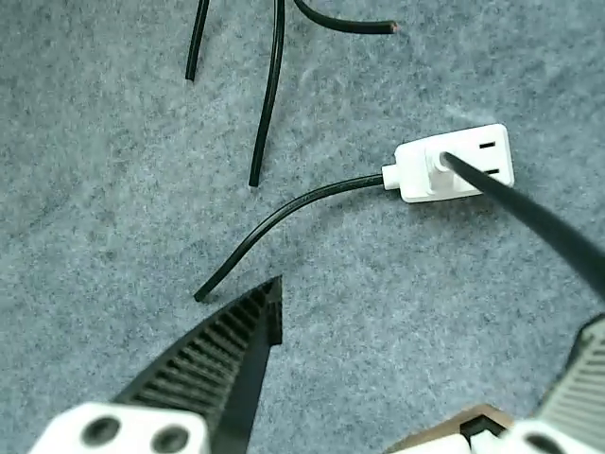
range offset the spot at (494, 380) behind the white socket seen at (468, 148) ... 31 mm
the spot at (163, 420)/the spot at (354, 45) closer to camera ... the spot at (163, 420)
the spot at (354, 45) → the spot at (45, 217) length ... 196 mm
